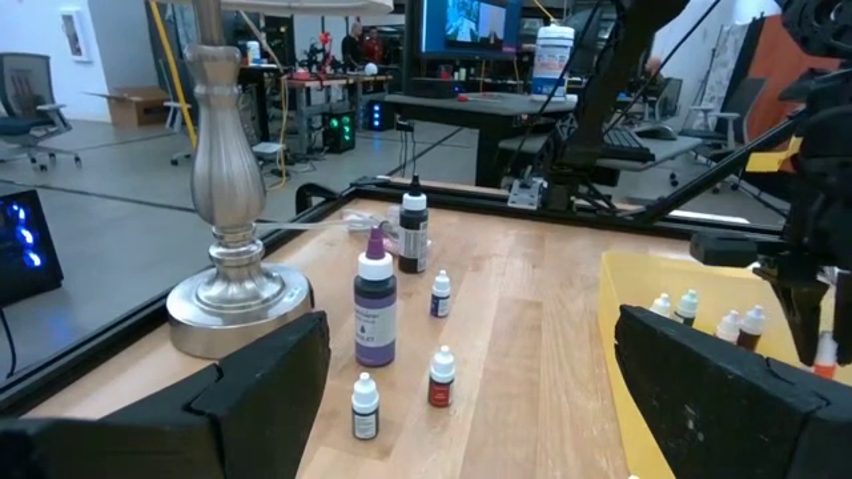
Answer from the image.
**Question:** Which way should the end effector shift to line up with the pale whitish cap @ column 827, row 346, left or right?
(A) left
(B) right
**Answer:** B

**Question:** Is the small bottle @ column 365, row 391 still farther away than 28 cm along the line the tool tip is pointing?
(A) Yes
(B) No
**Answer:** B

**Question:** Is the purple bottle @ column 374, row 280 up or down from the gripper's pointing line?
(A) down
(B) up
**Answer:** A

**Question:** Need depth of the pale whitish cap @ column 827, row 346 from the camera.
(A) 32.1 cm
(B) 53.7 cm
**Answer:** A

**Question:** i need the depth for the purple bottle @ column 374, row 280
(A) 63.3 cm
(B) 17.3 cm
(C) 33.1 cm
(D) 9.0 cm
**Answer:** C

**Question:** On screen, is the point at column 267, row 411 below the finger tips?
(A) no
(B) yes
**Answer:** B

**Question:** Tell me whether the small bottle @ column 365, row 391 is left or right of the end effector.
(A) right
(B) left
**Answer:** B

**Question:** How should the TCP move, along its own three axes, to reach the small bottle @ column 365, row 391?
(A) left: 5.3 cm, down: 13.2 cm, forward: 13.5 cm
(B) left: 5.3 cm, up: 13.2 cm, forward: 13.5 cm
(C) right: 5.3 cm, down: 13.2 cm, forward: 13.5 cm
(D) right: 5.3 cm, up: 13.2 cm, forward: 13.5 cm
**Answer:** A

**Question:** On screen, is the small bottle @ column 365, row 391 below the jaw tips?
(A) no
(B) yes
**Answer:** B

